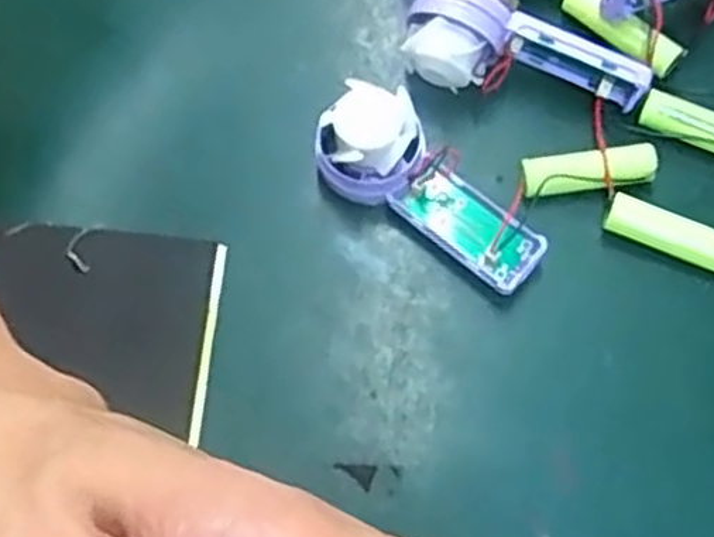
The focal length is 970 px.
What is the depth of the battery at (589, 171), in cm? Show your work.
Edges: (522, 180), (658, 161)
Actual span ≈ 5.1 cm
Apparent span = √((658 - 522)² + (180 - 161)²) = 137 px
Distance = focal length × actual span / apparent span = 970 × 5.1 / 137 = 36.1 cm
